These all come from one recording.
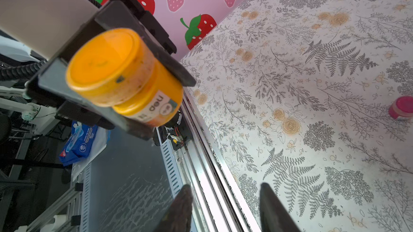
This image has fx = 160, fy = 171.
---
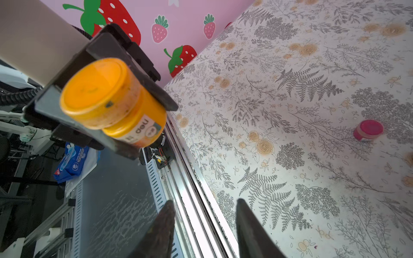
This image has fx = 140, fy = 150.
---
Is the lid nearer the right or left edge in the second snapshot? left
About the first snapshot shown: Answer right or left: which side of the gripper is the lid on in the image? left
